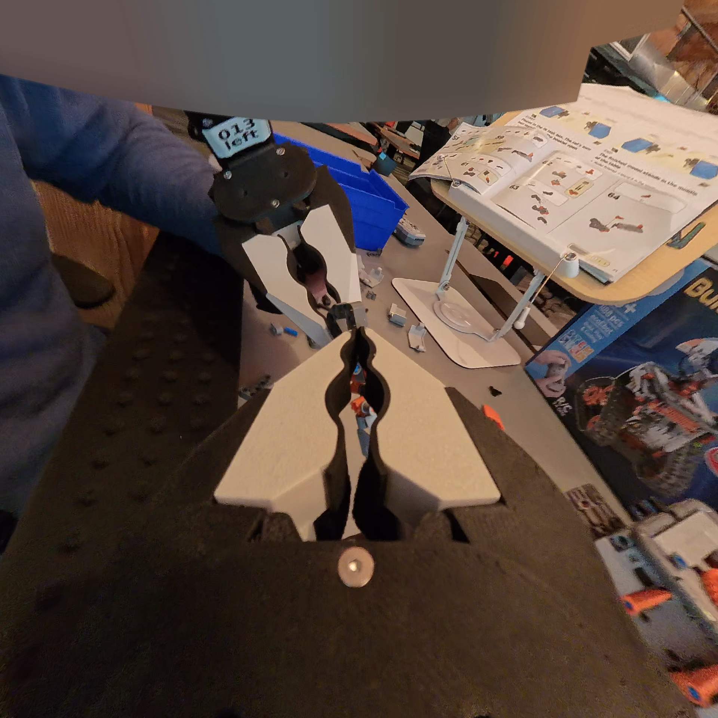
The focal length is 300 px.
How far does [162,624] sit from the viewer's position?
4.3 centimetres

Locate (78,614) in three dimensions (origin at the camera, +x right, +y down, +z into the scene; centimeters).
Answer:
(-12.4, 11.3, 13.3)

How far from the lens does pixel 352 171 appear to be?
670 mm

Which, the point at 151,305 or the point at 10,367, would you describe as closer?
the point at 10,367

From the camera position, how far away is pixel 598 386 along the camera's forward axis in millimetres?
385

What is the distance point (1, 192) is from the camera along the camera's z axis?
18.2 centimetres

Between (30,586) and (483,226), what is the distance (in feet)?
1.683

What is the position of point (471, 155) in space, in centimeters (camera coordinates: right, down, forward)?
(16.7, -30.2, 44.6)

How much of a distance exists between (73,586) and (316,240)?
0.218 metres

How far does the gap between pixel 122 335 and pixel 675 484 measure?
53.3 centimetres

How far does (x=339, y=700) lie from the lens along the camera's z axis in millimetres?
37

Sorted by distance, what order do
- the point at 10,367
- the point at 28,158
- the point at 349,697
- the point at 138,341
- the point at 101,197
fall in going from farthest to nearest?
the point at 101,197 → the point at 28,158 → the point at 138,341 → the point at 10,367 → the point at 349,697

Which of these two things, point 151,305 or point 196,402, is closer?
point 196,402

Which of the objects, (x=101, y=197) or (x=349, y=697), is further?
(x=101, y=197)

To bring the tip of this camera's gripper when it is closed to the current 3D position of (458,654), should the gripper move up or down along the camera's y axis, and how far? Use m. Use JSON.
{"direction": "down", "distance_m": 0.055}

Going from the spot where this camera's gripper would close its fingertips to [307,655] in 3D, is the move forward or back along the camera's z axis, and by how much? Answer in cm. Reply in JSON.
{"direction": "back", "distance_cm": 11.2}

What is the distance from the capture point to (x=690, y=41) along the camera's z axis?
4.263m

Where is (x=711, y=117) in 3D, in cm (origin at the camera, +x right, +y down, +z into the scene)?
(45.0, -30.8, 38.4)

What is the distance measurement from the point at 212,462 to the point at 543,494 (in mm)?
74

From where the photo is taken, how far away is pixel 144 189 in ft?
1.042

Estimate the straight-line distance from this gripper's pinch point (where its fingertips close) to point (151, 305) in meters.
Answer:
0.227

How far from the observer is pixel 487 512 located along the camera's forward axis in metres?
0.062

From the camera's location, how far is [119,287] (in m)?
0.749

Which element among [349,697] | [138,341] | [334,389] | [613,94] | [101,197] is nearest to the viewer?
[349,697]

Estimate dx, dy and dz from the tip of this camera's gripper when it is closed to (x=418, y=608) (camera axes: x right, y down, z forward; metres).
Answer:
(0.008, 0.052, -0.108)

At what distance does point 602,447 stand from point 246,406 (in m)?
0.444

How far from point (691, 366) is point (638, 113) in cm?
35.4
